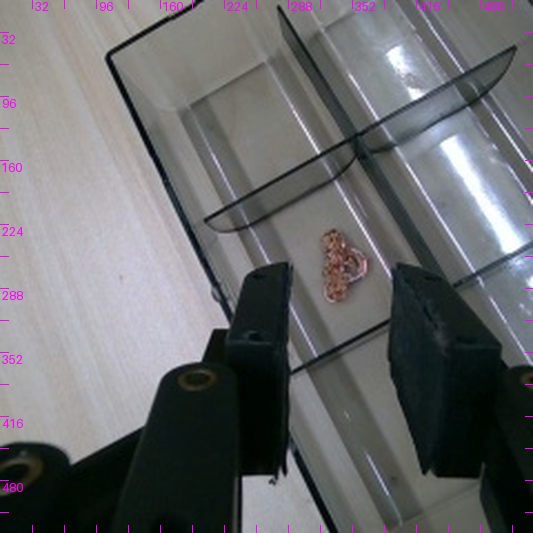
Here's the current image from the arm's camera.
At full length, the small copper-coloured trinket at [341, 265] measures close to 0.023 metres.
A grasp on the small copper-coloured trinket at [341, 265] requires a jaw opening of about 0.015 metres.
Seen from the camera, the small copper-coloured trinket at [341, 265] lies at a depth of 0.177 metres.
